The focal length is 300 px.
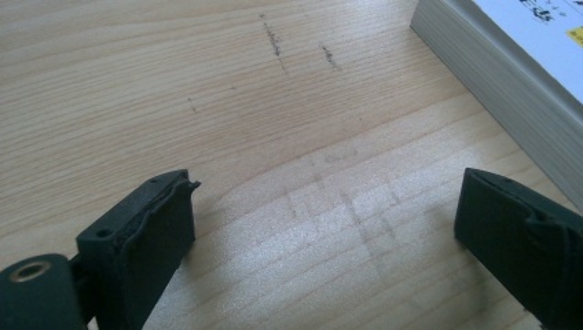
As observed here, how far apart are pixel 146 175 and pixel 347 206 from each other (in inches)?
2.99

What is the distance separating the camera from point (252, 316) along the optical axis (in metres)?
0.091

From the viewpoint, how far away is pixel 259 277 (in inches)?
3.78

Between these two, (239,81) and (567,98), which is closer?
(567,98)

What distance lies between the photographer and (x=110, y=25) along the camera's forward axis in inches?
5.90

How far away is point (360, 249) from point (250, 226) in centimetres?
3.8

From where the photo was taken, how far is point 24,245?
104 millimetres

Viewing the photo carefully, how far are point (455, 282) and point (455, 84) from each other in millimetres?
80

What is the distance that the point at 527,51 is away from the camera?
97 mm

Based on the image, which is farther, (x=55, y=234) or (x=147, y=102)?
(x=147, y=102)

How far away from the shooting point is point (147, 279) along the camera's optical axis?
6.7 centimetres

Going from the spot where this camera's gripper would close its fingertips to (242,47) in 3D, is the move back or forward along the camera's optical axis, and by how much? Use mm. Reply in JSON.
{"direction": "forward", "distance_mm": 26}

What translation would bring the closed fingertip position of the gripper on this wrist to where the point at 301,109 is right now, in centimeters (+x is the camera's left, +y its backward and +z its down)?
(0.6, -1.0, -3.0)

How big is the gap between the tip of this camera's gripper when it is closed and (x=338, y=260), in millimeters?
29

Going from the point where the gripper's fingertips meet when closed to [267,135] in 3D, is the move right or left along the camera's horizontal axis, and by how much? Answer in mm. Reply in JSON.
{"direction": "left", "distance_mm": 19}

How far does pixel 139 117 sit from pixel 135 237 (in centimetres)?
7.9

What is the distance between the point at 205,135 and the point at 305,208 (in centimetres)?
5.0

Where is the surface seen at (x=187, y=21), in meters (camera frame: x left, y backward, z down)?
(0.052, -0.149, -0.072)

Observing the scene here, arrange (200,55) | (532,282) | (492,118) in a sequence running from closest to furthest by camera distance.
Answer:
(532,282)
(492,118)
(200,55)

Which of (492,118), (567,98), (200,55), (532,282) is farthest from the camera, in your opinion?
(200,55)

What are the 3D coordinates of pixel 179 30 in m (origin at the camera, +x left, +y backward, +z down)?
(0.055, -0.146, -0.066)

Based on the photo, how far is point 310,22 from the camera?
145 mm

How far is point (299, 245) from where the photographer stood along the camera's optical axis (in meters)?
0.100

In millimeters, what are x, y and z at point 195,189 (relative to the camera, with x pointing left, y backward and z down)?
(35, -109, 9)

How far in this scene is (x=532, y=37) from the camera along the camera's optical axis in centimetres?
10.2

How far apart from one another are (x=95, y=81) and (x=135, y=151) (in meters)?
0.045

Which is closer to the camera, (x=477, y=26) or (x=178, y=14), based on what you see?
(x=477, y=26)
